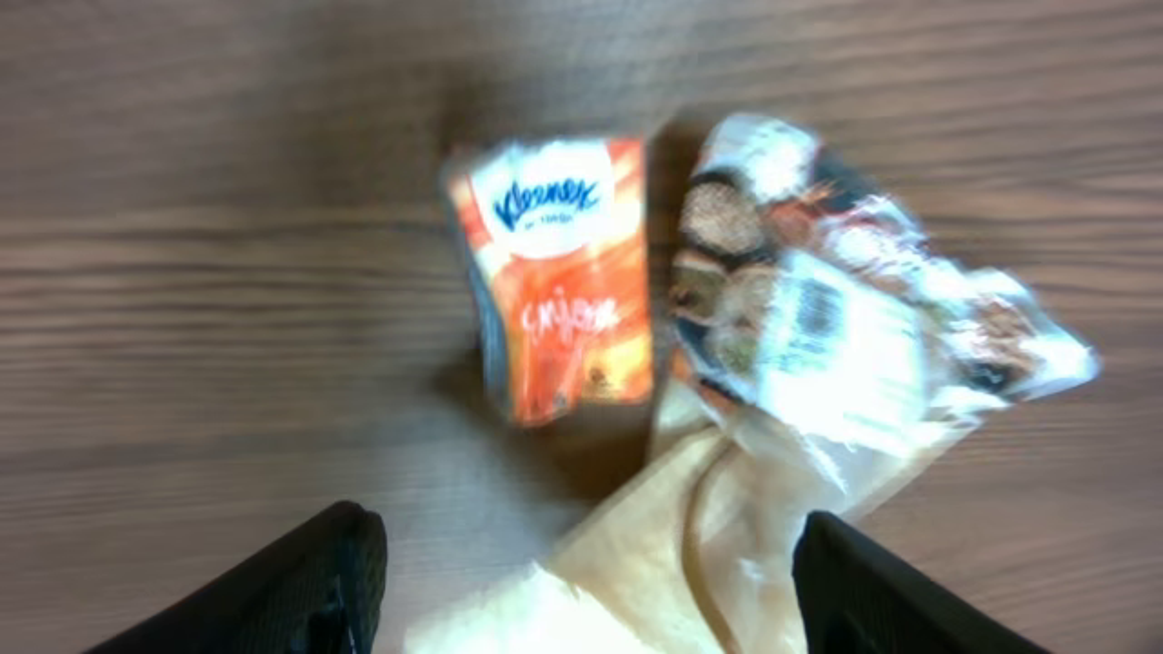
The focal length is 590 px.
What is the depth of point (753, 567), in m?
0.169
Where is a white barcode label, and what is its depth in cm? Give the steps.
Position in the image: (842, 356)
Edges: (827, 436), (865, 287)
Size in pixels = sqrt((865 - 827)^2 + (436 - 287)^2) = 154 px
Actual size: about 3.9 cm
Depth = focal length * actual size / size in pixels = 590 * 3.9 / 154 = 14.9 cm
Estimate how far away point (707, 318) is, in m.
0.144
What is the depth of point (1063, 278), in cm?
20.6
